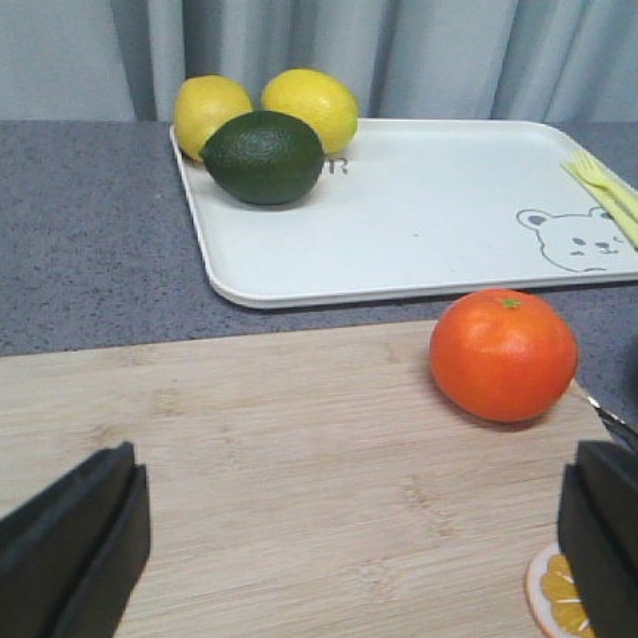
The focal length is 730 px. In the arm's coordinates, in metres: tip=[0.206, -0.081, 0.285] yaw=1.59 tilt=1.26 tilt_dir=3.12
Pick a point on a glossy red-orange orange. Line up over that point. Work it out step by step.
Glossy red-orange orange: pixel (504, 353)
Spot straight below the gripper: below the image
Gap right in the image ≈ 0.091 m
Gap up in the image ≈ 0.186 m
Image right, in the arm's axes = (cos(yaw), sin(yaw)) = (cos(1.59), sin(1.59)) = (-0.019, 1.000)
Image up, in the arm's axes = (-sin(yaw), cos(yaw)) = (-1.000, -0.019)
Move = gap right · image right + gap up · image up = 0.091 · (-0.019, 1.000) + 0.186 · (-1.000, -0.019) = (-0.188, 0.087) m
Target = tip + move = (0.206, -0.081) + (-0.188, 0.087) = (0.018, 0.006) m
Length of the move = √((-0.188)² + 0.087²) = 0.207 m
Lined up to begin with (within 0.02 m)? 0.207 ≥ 0.02, so no
